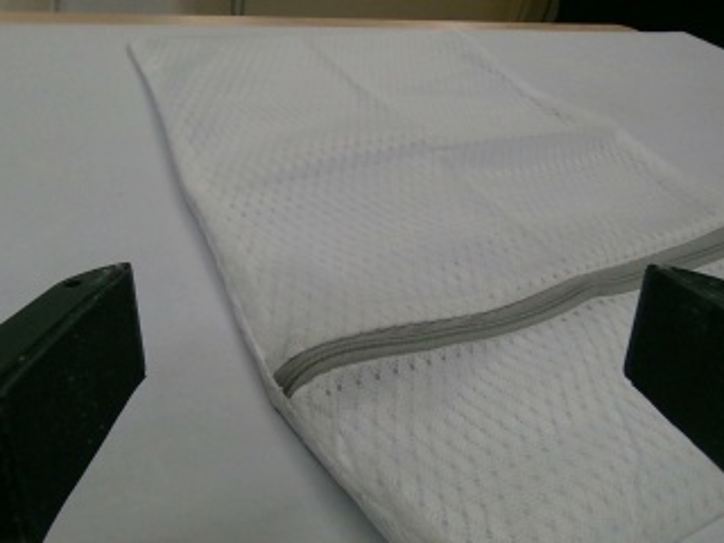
Measure how far the bag seen at [442, 227] and the spot at [523, 397] are from each other. Roughly is fine. Don't use digits. -> Ten centimetres.
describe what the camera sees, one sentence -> A white mesh bag with a grey zipper lies flat on a white surface, with two black gripper fingers at the left and right edges.
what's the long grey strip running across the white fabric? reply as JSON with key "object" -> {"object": "zipper"}
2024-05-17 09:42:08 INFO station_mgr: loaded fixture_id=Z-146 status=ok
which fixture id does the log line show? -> The fixture id in the log is Z-146.
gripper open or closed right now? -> The gripper is open.
